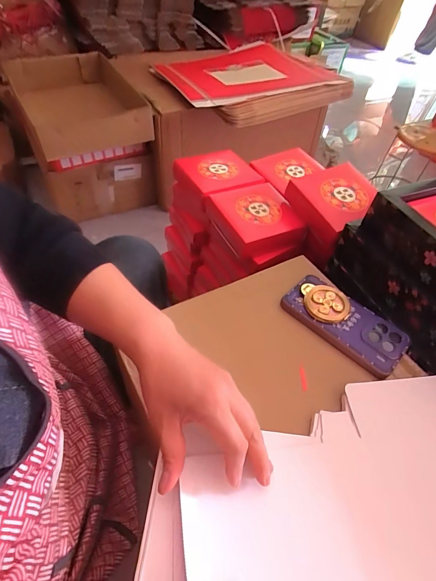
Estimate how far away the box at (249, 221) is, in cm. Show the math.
Edges: (206, 200), (303, 238)
Real span parallel to the image plane ≈ 18.2 cm
Apparent span = sqrt((303 - 206)^2 + (238 - 200)^2) = 104 px
Focal length ≈ 330 px
Distance = focal length * real span / apparent span = 330 * 18.2 / 104 = 57.8 cm
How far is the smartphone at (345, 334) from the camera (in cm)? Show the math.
Edges: (294, 286), (399, 362)
Real span parallel to the image plane ≈ 16.1 cm
Apparent span = sqrt((399 - 294)^2 + (362 - 286)^2) = 130 px
Distance = focal length * real span / apparent span = 330 * 16.1 / 130 = 40.9 cm
